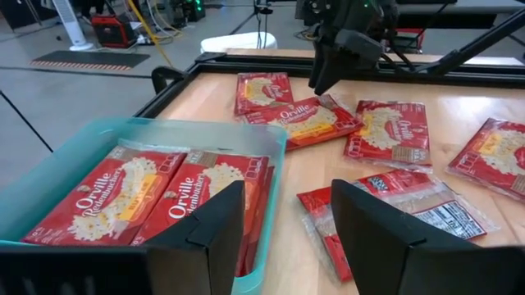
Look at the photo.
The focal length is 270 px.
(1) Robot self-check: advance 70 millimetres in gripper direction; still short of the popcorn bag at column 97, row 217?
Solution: yes
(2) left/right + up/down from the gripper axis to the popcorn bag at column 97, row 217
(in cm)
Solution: 18.1 centimetres to the left; 10.1 centimetres down
